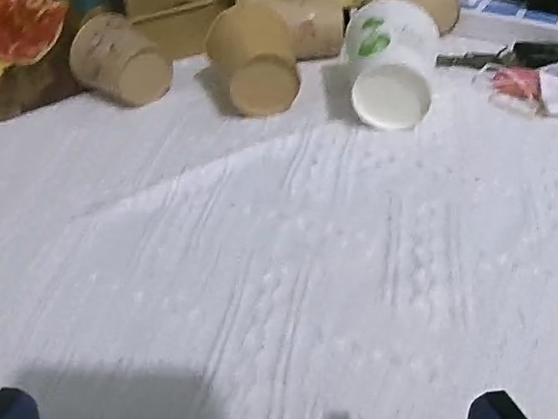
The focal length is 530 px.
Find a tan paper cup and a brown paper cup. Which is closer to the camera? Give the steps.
Tan paper cup: pixel (249, 44), depth ≈ 36.5 cm
Brown paper cup: pixel (115, 60), depth ≈ 41.3 cm
Comparison: 36.5 < 41.3
Closer: tan paper cup
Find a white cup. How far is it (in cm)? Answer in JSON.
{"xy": [391, 37], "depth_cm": 32.3}
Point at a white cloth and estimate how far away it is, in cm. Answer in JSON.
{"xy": [253, 326], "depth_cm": 23.4}
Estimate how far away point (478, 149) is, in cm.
31.2
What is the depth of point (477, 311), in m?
0.218
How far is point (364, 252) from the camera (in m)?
0.259
